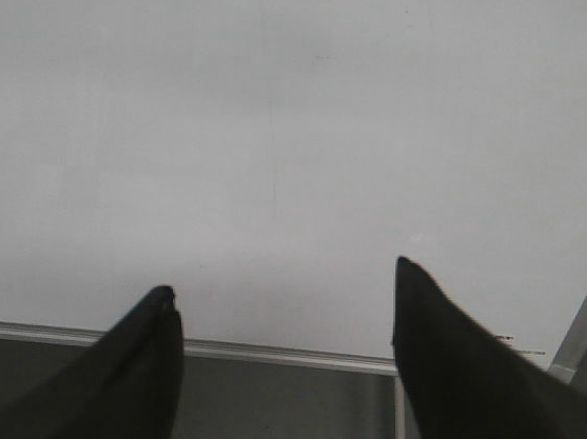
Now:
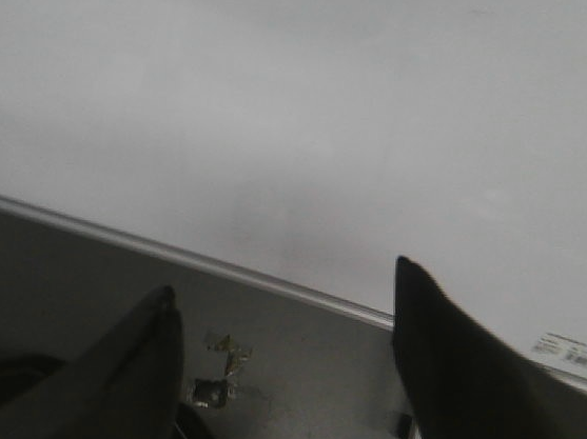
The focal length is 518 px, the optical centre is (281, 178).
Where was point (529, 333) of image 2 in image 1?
hidden
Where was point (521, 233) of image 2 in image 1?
[404, 240]
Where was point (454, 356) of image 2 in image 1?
on the gripper
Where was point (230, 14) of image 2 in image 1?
[103, 91]
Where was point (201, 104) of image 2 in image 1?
[94, 179]
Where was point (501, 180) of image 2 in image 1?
[372, 196]
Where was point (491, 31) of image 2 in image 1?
[325, 69]
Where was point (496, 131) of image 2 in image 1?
[355, 152]
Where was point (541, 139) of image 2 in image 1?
[392, 152]
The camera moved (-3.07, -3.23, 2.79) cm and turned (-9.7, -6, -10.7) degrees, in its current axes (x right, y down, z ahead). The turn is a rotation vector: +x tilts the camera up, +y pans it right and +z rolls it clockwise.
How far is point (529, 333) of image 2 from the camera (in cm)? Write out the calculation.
Same point in image 1: hidden, so can't triangulate
Depth ≈ 38.2 cm
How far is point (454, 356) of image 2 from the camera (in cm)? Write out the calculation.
Same point in image 1: it moves with the camera, so can't triangulate
Depth ≈ 8.2 cm
